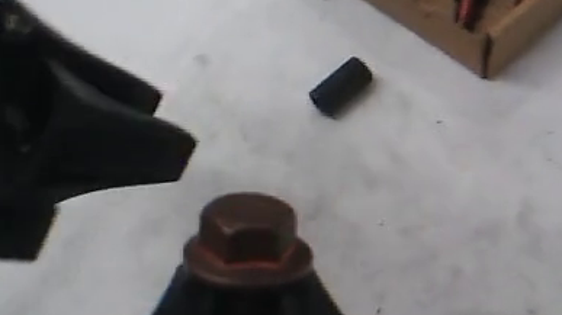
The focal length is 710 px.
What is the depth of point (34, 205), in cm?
22.6
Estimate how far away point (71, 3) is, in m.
0.503
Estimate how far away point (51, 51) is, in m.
0.269
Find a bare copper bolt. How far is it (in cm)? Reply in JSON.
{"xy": [249, 244], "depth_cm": 11.1}
